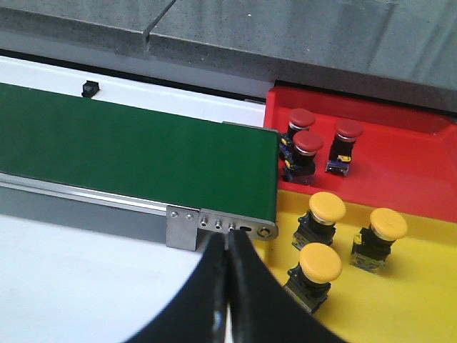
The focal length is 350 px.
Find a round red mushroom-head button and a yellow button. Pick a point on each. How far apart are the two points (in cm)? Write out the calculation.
Round red mushroom-head button: pixel (346, 128), depth: about 46.8 cm
Yellow button: pixel (319, 261), depth: about 31.0 cm
Difference across the image: about 15.3 cm
Depth difference = 46.8 - 31.0 = 15.8 cm
Straight-line distance = sqrt(difference across the image^2 + depth difference^2) = sqrt(15.3^2 + 15.8^2) = 22.0 cm
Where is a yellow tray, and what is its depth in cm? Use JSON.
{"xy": [405, 304], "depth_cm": 37.3}
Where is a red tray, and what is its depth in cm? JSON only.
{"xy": [403, 164], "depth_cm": 54.6}
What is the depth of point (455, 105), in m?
0.569
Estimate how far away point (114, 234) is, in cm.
39.8
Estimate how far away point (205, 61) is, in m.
0.590
